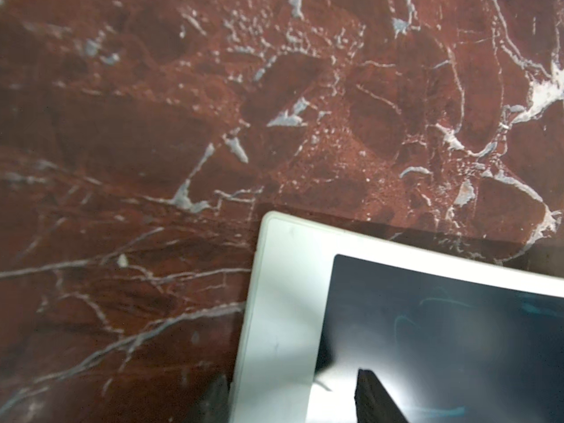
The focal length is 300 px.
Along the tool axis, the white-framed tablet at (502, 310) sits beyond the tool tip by 4.4 cm.
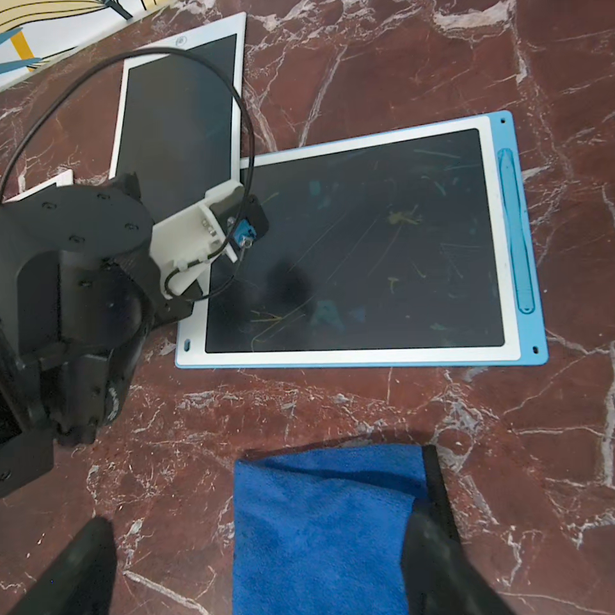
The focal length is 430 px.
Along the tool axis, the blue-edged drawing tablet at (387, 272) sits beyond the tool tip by 25.3 cm.
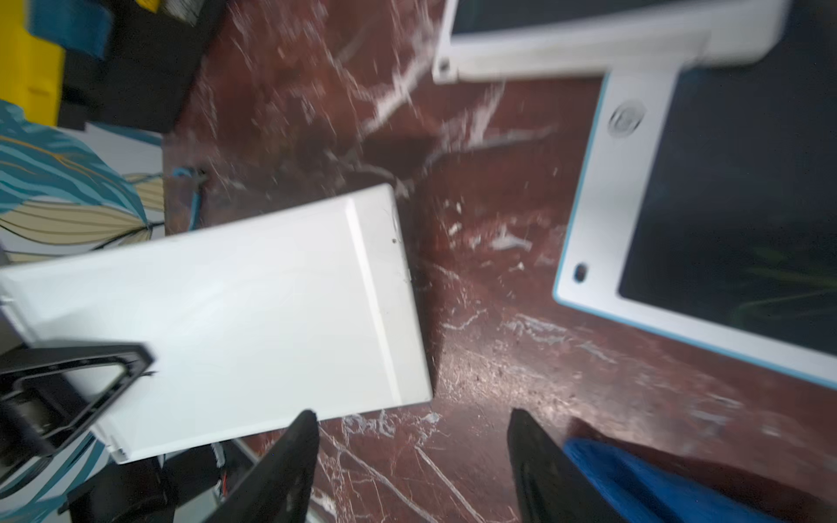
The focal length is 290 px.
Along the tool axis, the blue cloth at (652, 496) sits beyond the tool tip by 1.8 cm.
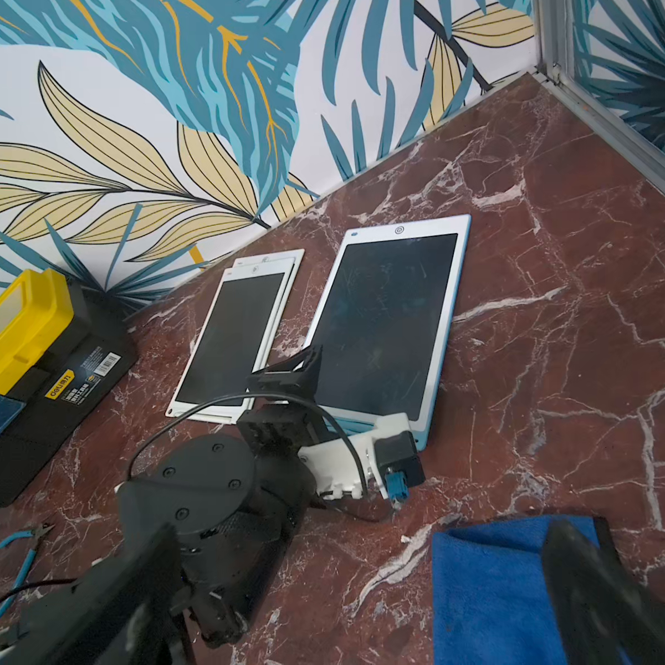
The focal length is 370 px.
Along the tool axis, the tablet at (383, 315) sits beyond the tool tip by 36.4 cm.
